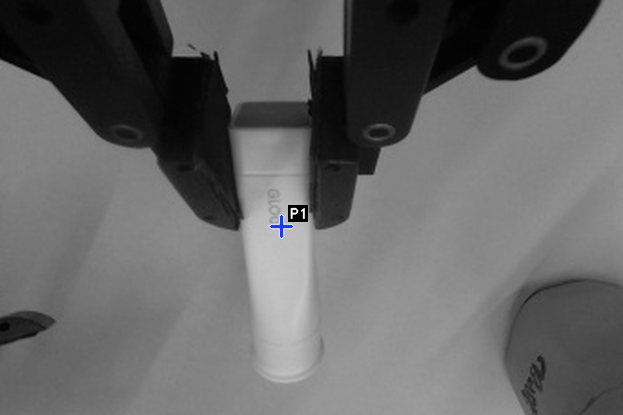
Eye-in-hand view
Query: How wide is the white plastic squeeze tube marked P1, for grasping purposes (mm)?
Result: 16
